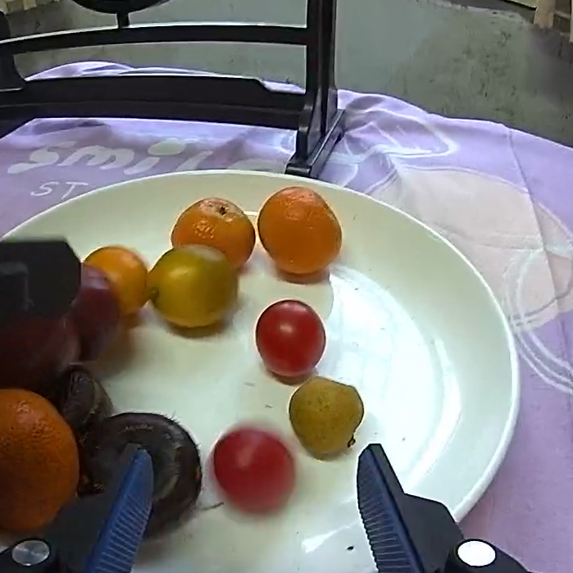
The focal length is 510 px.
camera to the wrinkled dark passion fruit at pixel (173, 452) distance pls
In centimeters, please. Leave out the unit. 15.4
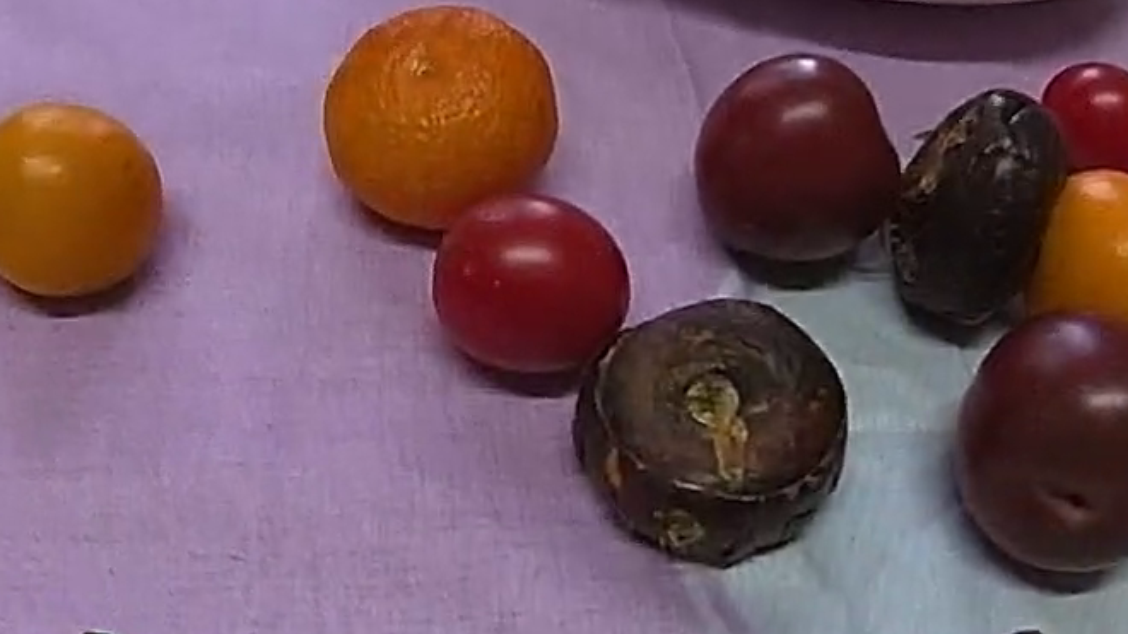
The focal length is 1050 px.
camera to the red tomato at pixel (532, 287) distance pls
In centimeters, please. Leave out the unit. 16.4
